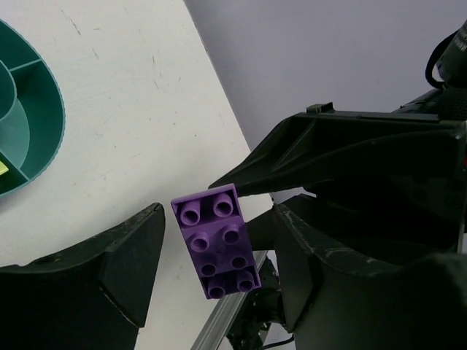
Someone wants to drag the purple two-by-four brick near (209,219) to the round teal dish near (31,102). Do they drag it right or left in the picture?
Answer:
left
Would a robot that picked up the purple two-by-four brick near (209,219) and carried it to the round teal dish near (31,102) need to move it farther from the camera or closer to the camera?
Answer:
farther
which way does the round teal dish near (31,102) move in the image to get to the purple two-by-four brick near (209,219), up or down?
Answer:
down
